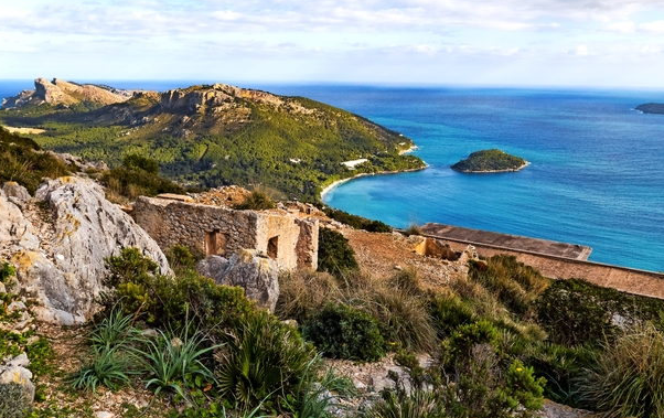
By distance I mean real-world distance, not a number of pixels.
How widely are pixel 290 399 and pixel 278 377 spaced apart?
0.67ft

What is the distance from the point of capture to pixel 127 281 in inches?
204

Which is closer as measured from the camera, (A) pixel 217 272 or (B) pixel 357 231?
(A) pixel 217 272

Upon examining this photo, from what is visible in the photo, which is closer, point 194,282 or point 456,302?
point 194,282

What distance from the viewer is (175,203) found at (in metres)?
11.6

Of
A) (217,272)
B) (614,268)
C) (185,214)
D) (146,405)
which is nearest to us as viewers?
(146,405)

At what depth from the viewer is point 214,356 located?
4.20 metres

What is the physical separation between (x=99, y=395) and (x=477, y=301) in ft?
28.6

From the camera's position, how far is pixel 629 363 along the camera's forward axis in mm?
5076

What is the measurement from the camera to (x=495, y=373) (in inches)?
187

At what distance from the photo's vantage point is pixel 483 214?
7005 cm

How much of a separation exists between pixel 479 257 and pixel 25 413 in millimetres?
17461

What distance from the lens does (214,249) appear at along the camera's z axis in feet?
38.0

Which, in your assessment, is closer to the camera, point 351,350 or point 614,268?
point 351,350

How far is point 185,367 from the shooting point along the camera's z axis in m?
4.12

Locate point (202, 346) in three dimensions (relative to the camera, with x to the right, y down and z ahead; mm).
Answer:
(-1230, 1308, 4605)

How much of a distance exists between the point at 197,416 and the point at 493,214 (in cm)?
7103

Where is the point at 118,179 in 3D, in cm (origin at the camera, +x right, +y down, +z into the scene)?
(-846, -117, 1920)

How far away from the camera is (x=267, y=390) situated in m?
3.98

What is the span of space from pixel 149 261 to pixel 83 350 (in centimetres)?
159

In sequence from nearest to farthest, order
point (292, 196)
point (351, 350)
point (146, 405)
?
point (146, 405), point (351, 350), point (292, 196)

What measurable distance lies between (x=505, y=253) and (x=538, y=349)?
1634cm

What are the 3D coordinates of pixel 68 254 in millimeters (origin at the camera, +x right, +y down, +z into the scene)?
(-3361, 580, 6165)
